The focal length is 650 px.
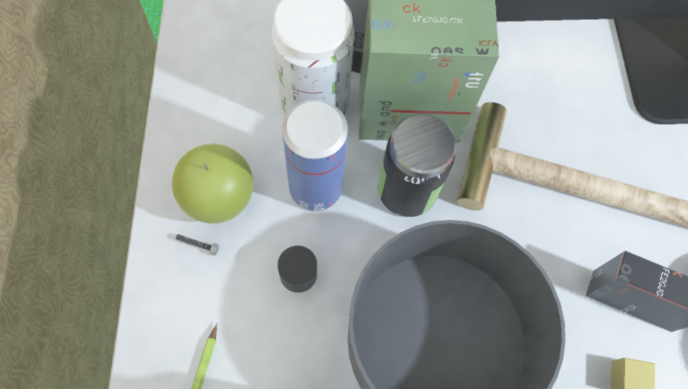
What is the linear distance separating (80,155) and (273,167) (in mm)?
436

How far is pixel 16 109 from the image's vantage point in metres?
0.755

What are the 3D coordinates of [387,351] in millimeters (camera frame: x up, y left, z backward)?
(-142, -40, -588)

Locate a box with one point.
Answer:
(425, 56)

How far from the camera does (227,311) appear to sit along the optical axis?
0.600 meters

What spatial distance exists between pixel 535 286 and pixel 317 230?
209mm

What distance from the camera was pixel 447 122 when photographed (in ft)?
2.058

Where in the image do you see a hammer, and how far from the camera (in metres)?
[568,180], 0.633 metres

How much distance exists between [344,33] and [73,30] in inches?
21.33

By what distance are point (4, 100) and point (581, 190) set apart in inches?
24.65

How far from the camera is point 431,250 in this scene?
60.5cm

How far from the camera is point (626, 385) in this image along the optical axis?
0.561 metres

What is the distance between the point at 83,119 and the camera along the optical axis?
3.157 ft

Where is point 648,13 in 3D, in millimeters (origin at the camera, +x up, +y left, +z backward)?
(177, -298, -635)

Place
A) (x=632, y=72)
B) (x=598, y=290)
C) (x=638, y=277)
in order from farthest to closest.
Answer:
(x=632, y=72) > (x=598, y=290) > (x=638, y=277)

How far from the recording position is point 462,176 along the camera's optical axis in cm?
65.7

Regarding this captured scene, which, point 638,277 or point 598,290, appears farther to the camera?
point 598,290

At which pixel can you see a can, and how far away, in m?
(315, 153), 0.514 m

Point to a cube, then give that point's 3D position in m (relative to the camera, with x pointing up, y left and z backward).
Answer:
(632, 377), at (-0.159, -0.251, -0.564)

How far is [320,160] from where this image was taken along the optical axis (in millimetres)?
521

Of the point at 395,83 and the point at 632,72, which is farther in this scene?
the point at 632,72
